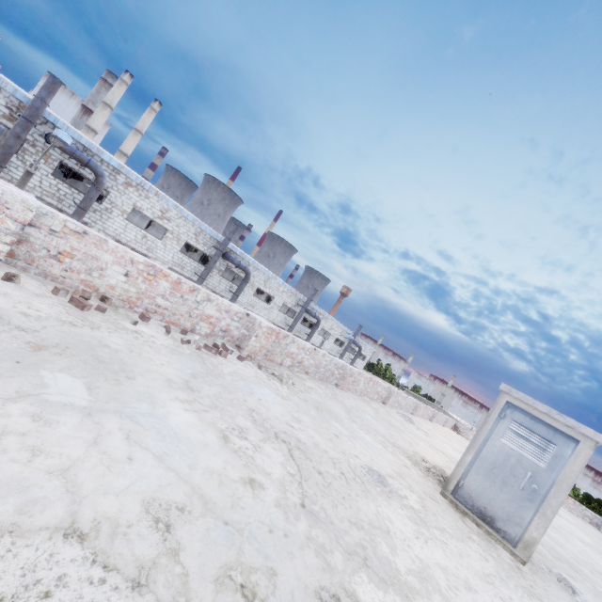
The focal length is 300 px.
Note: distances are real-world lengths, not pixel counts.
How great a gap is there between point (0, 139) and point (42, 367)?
40.0m

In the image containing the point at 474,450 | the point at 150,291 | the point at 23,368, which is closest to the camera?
the point at 23,368

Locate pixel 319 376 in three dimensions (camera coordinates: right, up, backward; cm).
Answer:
(55, -225, -895)

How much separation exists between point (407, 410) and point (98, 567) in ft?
54.9

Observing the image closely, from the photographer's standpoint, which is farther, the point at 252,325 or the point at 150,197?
the point at 150,197

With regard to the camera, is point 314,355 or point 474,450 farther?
point 314,355

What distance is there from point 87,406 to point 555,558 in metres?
9.07

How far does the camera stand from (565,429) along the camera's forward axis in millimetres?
4879

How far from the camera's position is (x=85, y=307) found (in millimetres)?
3590

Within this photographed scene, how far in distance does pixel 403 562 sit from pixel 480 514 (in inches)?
133

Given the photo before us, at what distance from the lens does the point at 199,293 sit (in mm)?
5320

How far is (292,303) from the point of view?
35656mm

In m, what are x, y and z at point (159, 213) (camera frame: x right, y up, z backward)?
(-10.57, 6.57, -22.48)

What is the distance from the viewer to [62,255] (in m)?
3.84

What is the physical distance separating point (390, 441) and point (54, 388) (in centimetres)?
684

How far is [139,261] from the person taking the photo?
14.7 ft

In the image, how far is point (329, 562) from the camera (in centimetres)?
216

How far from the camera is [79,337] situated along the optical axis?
9.82 ft

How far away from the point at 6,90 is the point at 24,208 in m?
19.9

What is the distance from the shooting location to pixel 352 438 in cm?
540

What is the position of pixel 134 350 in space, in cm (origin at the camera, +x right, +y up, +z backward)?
(-191, -57, -346)

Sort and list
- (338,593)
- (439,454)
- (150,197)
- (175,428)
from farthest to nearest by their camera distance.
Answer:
(150,197), (439,454), (175,428), (338,593)

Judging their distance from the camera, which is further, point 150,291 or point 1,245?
point 150,291
